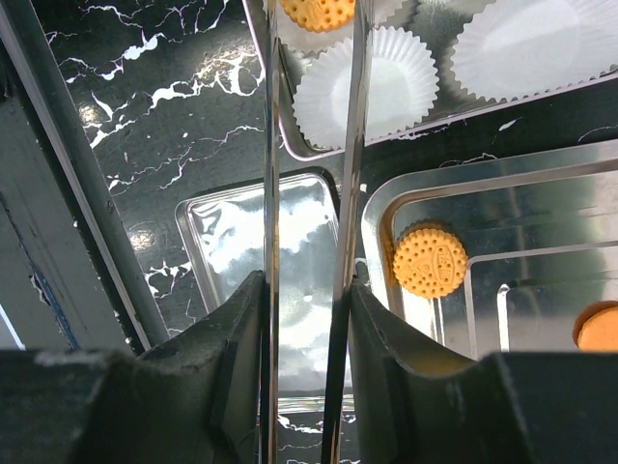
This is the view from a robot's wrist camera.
depth of the spot at pixel [240, 127] -> I'd estimate 262 mm.
So how far is the spot at pixel [240, 127] from the spot at pixel [98, 42]? -> About 119 mm.
Please tell me the depth of the spot at pixel [96, 199] as seen from the camera. -> Its depth is about 308 mm.
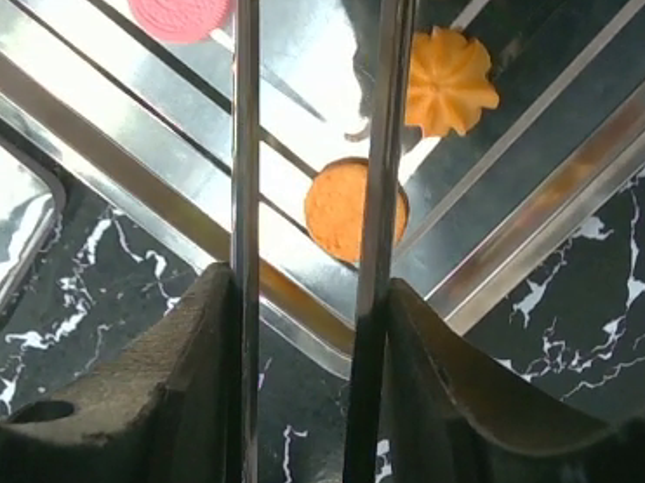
depth of the spot at pixel [595, 63] -> I'd estimate 252 mm.
So how far is the spot at pixel [440, 330] from the spot at pixel [291, 310]? -> About 201 mm.
Please tell me the depth of the spot at pixel [423, 461] as seen from the camera. -> Its depth is about 93 mm.
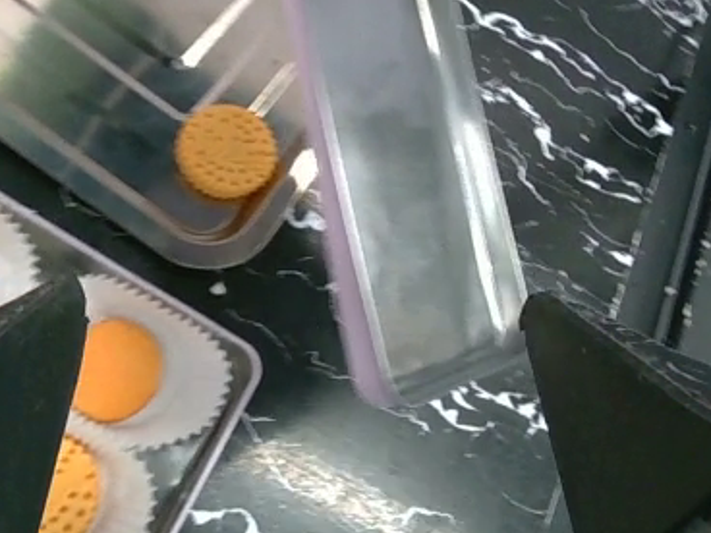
depth of the spot at pixel [283, 346] -> I'd estimate 357 mm.
So how far is the spot at pixel [53, 10] from the spot at pixel [391, 508]? -> About 292 mm.
Please tell me the depth of the spot at pixel [26, 474] as seen from the camera. -> Its depth is about 124 mm.
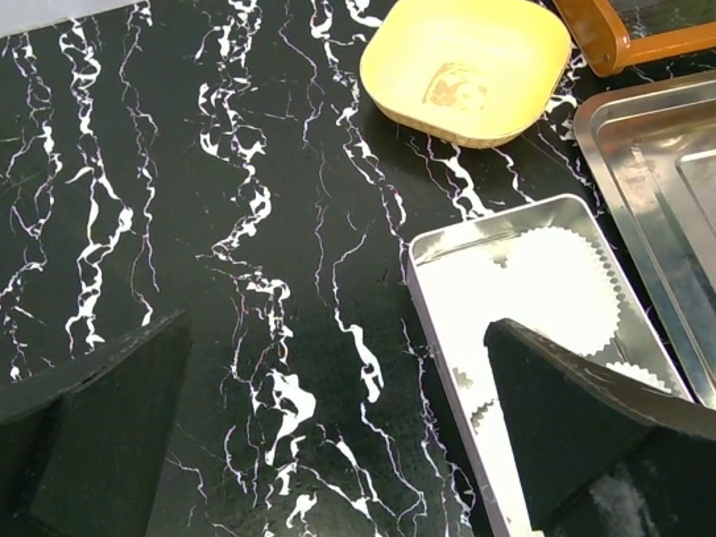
depth of the spot at pixel [187, 102] -> I'd estimate 435 mm.
So how far is the spot at pixel [34, 355] from the spot at pixel [582, 417]? -> About 374 mm.
Please tell me the depth of the spot at pixel [34, 355] as seen from the camera. -> Its depth is about 350 mm.
